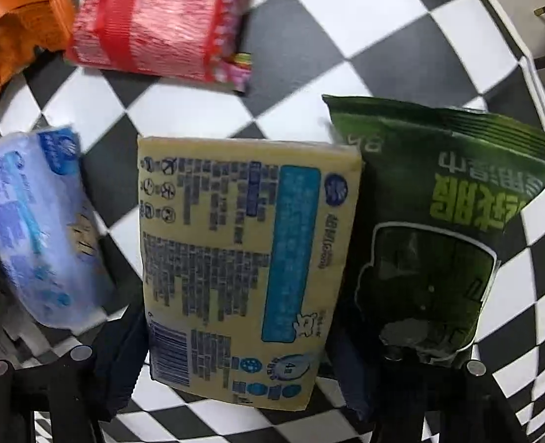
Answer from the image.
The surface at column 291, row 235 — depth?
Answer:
The estimated depth of the surface at column 291, row 235 from the camera is 84 mm.
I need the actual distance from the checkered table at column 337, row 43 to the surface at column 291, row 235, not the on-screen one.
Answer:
The real-world distance between the checkered table at column 337, row 43 and the surface at column 291, row 235 is approximately 78 mm.
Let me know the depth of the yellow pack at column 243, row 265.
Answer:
The distance between the lens and the yellow pack at column 243, row 265 is 87 mm.
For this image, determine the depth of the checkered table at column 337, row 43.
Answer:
The checkered table at column 337, row 43 appears at a camera distance of 102 mm.
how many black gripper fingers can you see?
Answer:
two
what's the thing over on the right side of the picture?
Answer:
a dark green packet
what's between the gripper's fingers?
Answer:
a beige pack with blue print
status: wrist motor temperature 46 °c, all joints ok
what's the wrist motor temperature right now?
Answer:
the wrist motor is at 46 °c.
